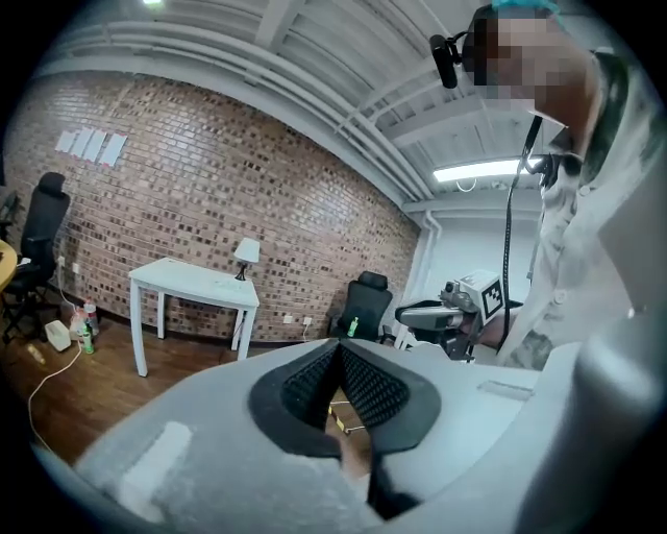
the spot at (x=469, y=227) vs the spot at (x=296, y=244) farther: The spot at (x=469, y=227)
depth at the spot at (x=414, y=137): 1.31 m
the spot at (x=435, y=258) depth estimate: 2.53 m
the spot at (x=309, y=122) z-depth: 1.40 m
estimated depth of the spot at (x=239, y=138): 1.08 m
